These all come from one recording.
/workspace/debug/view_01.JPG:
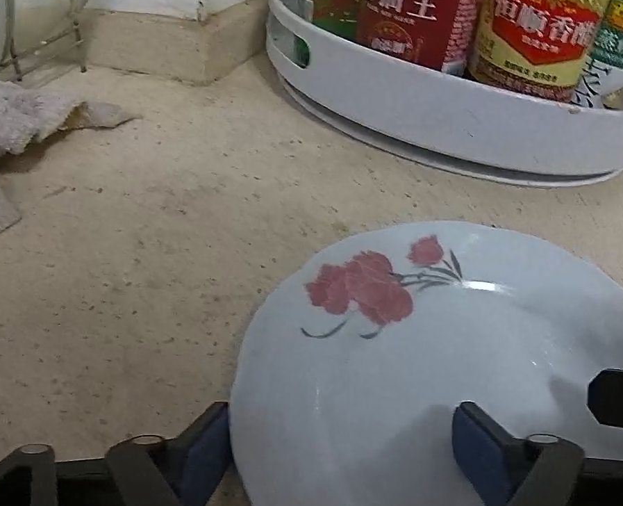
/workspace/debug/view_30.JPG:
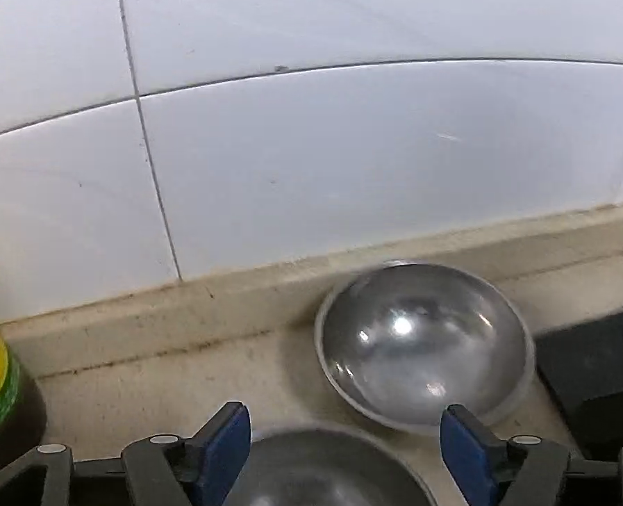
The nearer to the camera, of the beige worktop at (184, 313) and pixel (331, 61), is pixel (331, 61).
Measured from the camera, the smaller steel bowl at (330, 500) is 21.5 centimeters away.
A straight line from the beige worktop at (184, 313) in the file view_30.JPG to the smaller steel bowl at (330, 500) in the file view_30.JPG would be 14.9 centimeters long.
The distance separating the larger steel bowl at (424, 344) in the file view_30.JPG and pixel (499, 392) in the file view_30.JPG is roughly 5.3 centimeters.
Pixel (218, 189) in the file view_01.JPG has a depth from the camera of 26.0 centimeters.
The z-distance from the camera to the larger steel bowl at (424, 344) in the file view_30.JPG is 28.9 centimeters.
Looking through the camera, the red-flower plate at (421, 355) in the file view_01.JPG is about 18.3 centimeters away.
